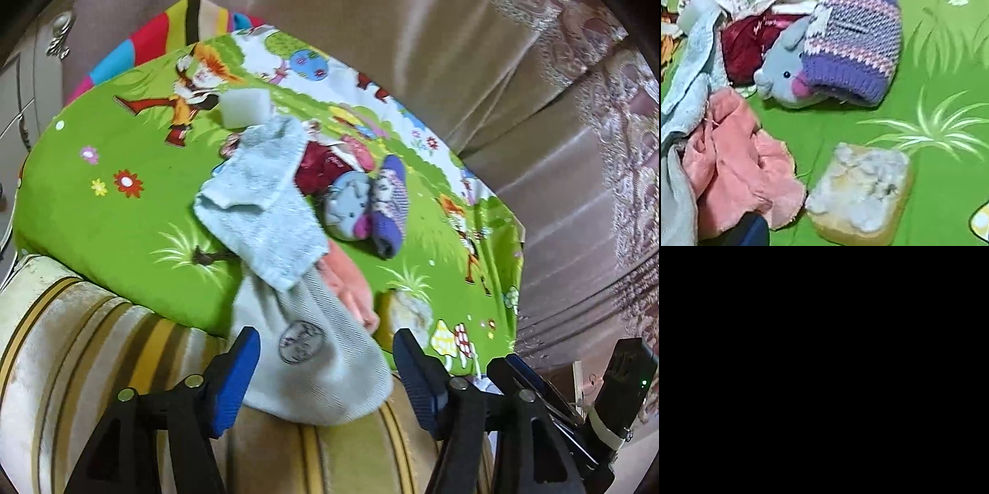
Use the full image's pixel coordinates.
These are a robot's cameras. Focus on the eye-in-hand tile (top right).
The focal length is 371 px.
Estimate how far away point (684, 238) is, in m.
0.186
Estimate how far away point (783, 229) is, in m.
0.244
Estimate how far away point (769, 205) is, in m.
0.235
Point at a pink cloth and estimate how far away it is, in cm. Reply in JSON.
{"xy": [739, 165], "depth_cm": 23.3}
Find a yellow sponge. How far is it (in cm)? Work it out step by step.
Location: (865, 192)
Edges: (841, 244), (875, 147)
Apparent span = √((875 - 841)² + (244 - 147)²) = 103 px
Real span ≈ 6.5 cm
Depth = focal length × real span / apparent span = 371 × 6.5 / 103 = 23.4 cm
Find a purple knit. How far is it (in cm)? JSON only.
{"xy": [859, 36], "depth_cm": 29.8}
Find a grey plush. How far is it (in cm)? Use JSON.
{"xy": [784, 72], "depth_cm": 30.3}
